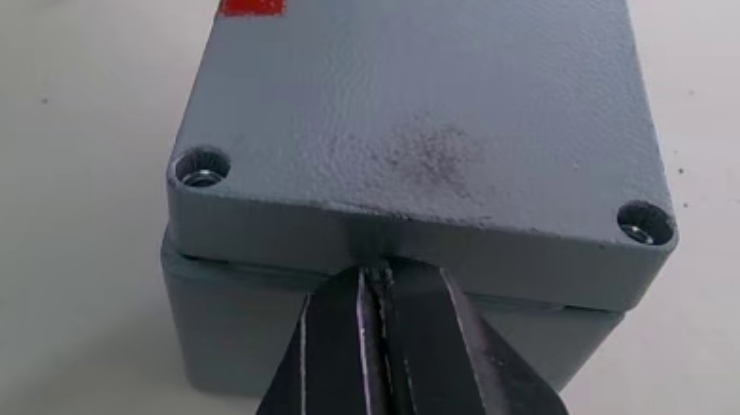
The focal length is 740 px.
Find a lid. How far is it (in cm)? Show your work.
Location: (423, 83)
Opposite edges: (198, 73), (655, 134)
Apparent span = √((655 - 198)² + (134 - 73)²) = 461 px
Actual span ≈ 6.7 cm
Depth = focal length · actual span / apparent span = 740 · 6.7 / 461 = 10.8 cm
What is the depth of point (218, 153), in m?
0.10
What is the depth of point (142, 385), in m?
0.13
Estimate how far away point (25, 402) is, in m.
0.12
